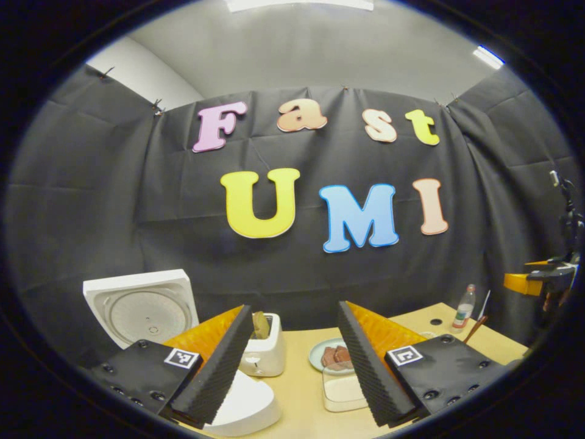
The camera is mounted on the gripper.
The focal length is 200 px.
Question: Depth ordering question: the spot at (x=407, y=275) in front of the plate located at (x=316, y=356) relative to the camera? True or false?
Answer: false

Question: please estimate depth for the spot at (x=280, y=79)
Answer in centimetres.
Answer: 198.8 cm

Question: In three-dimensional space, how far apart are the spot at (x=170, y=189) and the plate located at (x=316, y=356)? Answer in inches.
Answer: 42.5 in

